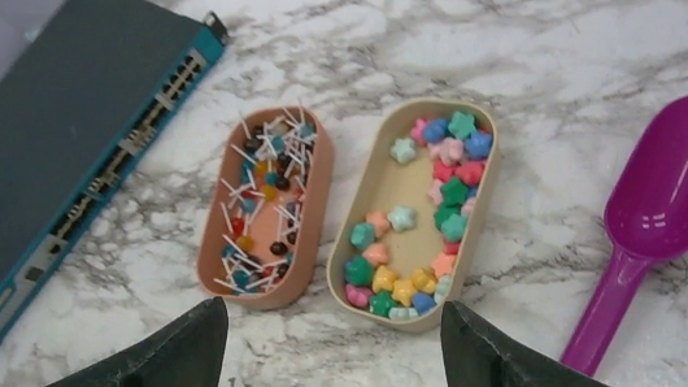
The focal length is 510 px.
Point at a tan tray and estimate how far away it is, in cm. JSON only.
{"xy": [290, 288], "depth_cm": 42.9}
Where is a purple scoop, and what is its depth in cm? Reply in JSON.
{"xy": [679, 166], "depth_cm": 32.4}
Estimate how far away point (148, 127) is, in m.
0.588
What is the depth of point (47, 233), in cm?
55.9
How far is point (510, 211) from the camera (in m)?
0.412
